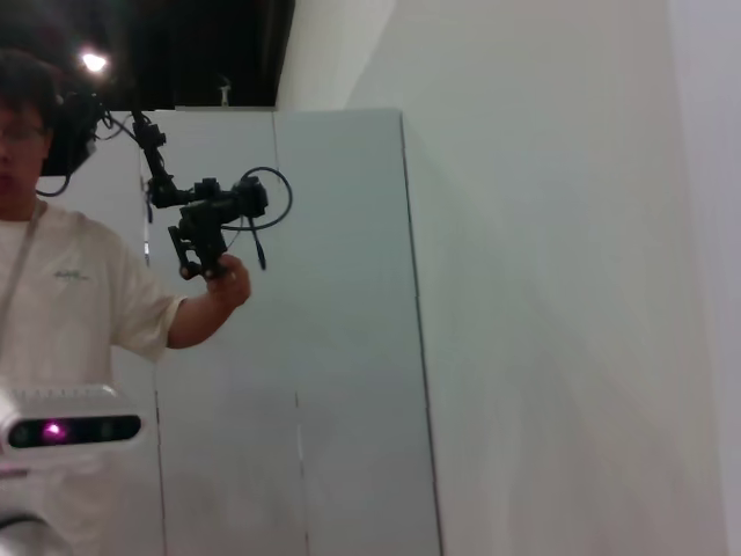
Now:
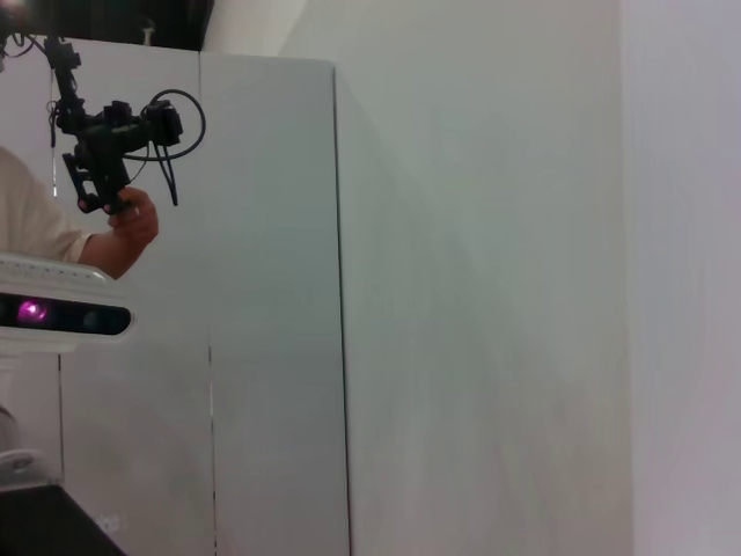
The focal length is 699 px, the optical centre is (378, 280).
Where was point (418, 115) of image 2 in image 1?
[484, 157]
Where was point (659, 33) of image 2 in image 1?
[715, 81]
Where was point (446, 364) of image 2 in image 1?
[527, 404]
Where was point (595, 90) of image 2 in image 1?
[660, 129]
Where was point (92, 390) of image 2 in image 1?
[188, 439]
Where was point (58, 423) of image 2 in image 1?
[159, 471]
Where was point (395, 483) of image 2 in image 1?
[483, 524]
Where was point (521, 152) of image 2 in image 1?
[589, 191]
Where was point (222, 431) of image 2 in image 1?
[311, 474]
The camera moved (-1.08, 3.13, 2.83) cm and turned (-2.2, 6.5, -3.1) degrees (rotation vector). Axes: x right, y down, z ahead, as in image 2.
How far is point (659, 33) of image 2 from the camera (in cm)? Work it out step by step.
Same point in image 1: (715, 81)
Lens distortion: small
Without the rotation = (715, 81) rotated by (2.2, -6.5, 3.1) degrees = (635, 78)
Shift in y = 78 − 33 = 45 px
Pixels from centre = 78 − 280 = -202 px
Depth = (focal length × move down − pixels from centre × move ahead) ÷ shift = (699 × 3.13 − (-202) × 2.83) ÷ 45 = (2187.87 − (-571.66)) ÷ 45 = 2759.53 ÷ 45 = 61.3 cm
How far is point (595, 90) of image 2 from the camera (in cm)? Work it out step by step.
Same point in image 1: (660, 129)
Lens distortion: small
Without the rotation = (660, 129) rotated by (2.2, -6.5, 3.1) degrees = (582, 120)
Shift in y = 120 − 90 = 30 px
Pixels from centre = 120 − 280 = -160 px
Depth = (focal length × move down − pixels from centre × move ahead) ÷ shift = (699 × 3.13 − (-160) × 2.83) ÷ 30 = (2187.87 − (-452.8)) ÷ 30 = 2640.67 ÷ 30 = 88.0 cm
